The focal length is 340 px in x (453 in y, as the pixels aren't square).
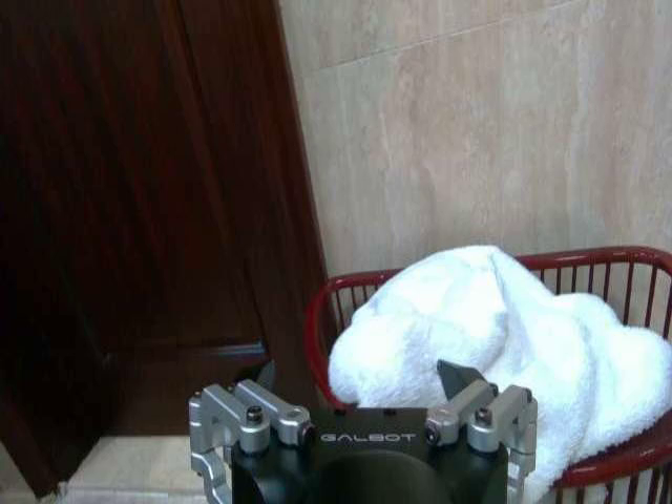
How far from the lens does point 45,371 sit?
79.6 cm

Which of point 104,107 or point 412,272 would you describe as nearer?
point 412,272

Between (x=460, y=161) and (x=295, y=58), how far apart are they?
227mm

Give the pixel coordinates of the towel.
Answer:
(492, 327)

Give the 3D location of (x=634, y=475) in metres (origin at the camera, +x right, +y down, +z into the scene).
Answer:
(0.203, 0.112, 0.233)

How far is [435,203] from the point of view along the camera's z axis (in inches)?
17.53

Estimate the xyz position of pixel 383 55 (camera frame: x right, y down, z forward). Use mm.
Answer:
(51, -181, 401)

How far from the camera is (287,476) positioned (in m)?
0.112

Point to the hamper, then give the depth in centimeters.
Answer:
(587, 257), 38.8 centimeters

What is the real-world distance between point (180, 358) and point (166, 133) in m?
0.380

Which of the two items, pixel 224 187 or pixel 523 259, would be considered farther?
pixel 224 187

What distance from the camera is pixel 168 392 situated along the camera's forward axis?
2.646 feet

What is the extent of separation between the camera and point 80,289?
0.747m

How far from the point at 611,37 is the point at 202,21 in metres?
0.536

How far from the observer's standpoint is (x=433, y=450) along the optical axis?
12.1 centimetres

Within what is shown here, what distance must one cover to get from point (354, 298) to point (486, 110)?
245 mm

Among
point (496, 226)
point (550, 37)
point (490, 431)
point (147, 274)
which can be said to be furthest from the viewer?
point (147, 274)

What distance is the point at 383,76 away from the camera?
1.339 ft

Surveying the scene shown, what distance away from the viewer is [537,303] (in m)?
0.333
